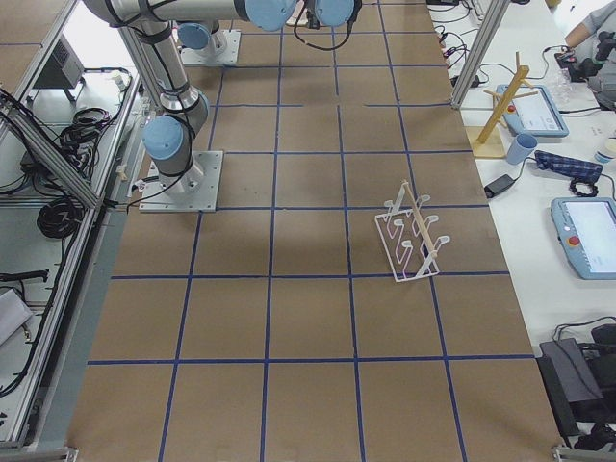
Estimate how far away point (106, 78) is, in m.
2.479
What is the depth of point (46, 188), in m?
2.007
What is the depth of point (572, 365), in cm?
92.4
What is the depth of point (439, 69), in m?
1.524
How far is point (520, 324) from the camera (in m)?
0.989
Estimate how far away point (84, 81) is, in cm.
243.4
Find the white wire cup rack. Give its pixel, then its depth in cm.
(405, 231), 113.6 cm
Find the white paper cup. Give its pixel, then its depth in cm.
(607, 153), 130.5 cm
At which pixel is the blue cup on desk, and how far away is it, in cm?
(525, 142), 131.4 cm
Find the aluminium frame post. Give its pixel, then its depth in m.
(490, 25), 1.123 m
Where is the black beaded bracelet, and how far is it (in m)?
(595, 191), 1.294 m
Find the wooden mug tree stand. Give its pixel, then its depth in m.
(491, 140), 1.402 m
